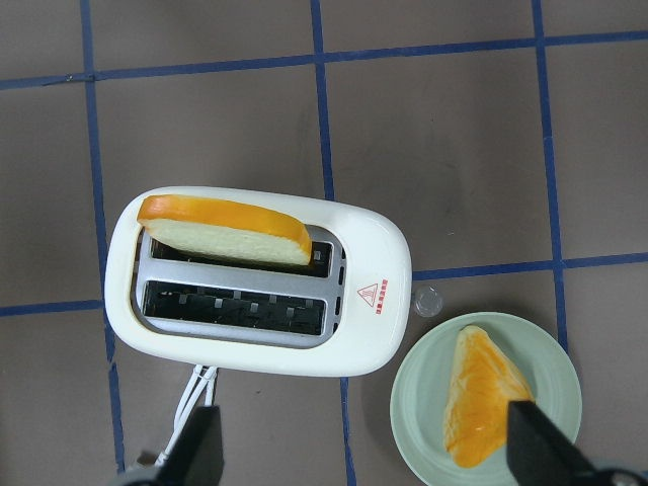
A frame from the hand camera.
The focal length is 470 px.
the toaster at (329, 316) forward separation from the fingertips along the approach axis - 0.179 m
